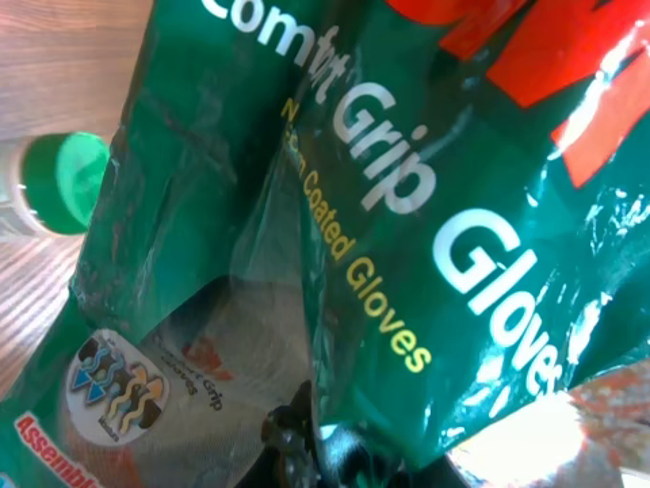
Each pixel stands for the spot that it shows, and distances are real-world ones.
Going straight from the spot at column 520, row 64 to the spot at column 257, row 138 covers 0.07 m.
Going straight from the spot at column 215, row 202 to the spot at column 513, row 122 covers 0.08 m.
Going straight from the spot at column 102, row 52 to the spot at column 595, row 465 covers 3.52 m.
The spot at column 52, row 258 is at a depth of 0.36 m.
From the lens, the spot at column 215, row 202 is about 0.12 m away.
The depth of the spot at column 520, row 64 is 0.06 m.
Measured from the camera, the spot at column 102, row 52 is 0.45 m away.
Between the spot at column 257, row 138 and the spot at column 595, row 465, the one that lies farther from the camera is the spot at column 595, row 465.
